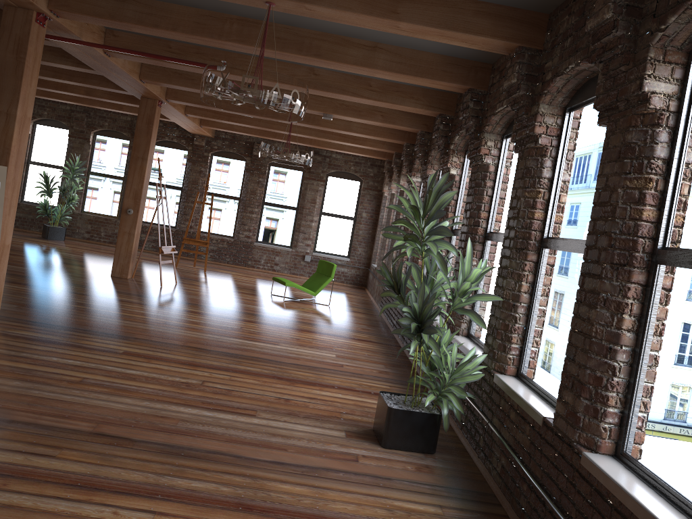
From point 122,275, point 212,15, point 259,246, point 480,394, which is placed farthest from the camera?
point 259,246

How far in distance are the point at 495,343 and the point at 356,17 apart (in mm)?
2671

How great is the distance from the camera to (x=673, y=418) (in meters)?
2.58

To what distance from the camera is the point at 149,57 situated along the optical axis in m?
7.22

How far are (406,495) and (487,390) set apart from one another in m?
1.16

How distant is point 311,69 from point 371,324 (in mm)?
4455

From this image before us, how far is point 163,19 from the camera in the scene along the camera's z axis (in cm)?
578

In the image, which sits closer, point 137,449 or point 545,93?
point 137,449

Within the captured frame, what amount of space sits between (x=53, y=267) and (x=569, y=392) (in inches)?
359

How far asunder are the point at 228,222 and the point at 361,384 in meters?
9.79

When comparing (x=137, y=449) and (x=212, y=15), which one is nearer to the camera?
(x=137, y=449)

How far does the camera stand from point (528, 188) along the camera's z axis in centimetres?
448

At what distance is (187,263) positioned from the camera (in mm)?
14052

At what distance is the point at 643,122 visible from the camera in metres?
3.00

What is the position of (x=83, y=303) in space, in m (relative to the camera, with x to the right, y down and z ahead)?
(-3.34, 0.91, 7.61)

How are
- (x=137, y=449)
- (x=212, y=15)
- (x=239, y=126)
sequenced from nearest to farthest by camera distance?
(x=137, y=449), (x=212, y=15), (x=239, y=126)

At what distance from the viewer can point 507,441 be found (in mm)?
3937

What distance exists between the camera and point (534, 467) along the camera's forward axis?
11.4ft

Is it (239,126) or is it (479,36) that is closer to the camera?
(479,36)

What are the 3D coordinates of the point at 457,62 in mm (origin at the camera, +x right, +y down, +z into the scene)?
(1107, -1675, 5923)

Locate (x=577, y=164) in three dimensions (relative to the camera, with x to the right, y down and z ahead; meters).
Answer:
(1.58, -0.46, 4.08)

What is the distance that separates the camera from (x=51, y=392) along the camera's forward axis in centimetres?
438

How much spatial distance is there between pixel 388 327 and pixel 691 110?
7.40m
